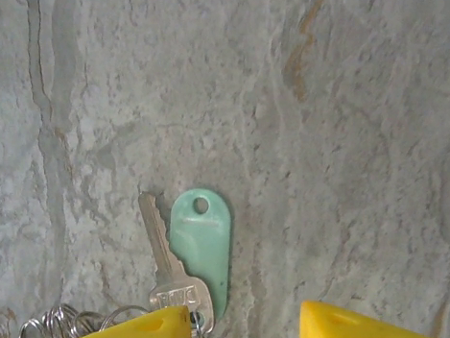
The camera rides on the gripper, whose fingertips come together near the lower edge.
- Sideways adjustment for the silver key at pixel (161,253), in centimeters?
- left: 3.0 cm
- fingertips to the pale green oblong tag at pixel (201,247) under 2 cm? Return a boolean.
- false
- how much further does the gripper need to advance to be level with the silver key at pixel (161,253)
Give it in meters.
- roughly 0.043 m
